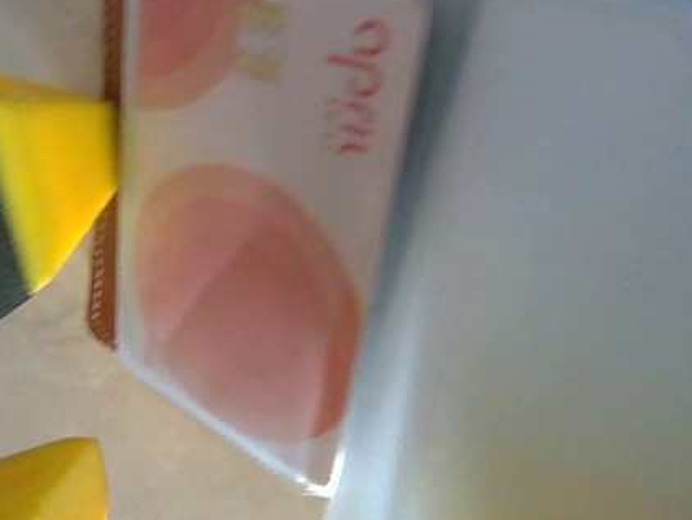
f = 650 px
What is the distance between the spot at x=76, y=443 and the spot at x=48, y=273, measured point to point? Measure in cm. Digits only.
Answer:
3.6
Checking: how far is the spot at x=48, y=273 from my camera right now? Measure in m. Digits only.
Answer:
0.108
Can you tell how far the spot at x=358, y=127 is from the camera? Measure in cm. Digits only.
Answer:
9.1
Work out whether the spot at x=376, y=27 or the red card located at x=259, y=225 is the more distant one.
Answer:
red card located at x=259, y=225
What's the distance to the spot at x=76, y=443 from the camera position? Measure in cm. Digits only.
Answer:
8.4
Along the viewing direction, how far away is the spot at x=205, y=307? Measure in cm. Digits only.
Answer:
12.0
